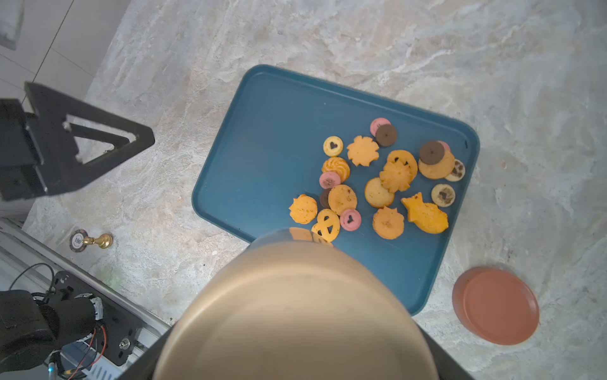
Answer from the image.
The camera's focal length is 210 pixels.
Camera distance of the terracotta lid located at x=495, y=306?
Roughly 26.3 cm.
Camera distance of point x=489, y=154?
Roughly 30.2 cm.
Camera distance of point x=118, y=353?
Roughly 34.9 cm.
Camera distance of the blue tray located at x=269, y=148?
Roughly 36.1 cm.
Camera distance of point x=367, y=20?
Roughly 36.6 cm.
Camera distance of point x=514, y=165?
Roughly 29.4 cm.
